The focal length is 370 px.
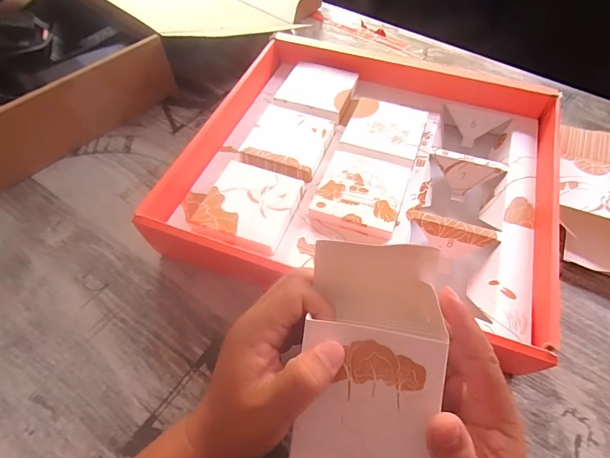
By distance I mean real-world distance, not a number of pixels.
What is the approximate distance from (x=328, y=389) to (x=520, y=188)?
11.91 inches

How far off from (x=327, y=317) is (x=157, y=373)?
0.600ft

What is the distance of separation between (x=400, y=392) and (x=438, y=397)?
0.071ft

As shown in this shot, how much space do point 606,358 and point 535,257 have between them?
11.2 centimetres

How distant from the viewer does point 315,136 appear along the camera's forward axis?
1.369 feet

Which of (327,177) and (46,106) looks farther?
(46,106)

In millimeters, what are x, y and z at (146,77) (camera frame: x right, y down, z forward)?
(-215, -206, 511)

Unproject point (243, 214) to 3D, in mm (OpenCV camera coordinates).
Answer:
(-59, -14, 358)

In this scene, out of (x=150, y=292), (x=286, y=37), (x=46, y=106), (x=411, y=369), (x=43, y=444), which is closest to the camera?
(x=411, y=369)

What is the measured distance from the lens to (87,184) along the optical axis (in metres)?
0.460

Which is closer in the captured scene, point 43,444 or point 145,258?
point 43,444

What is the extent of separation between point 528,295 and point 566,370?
0.266ft

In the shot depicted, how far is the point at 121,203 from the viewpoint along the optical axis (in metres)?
0.444

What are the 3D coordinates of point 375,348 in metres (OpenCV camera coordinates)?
(0.043, 0.072, 0.219)

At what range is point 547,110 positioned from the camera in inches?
16.91

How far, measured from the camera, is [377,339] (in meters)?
0.220

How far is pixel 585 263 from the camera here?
0.368 m

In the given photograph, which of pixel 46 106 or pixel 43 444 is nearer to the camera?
pixel 43 444

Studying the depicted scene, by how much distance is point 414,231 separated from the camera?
0.366 meters

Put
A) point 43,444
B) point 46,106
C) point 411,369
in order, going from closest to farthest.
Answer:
point 411,369
point 43,444
point 46,106

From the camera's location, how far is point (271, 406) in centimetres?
20.6

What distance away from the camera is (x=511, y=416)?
0.213m

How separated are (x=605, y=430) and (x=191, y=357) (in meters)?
0.360
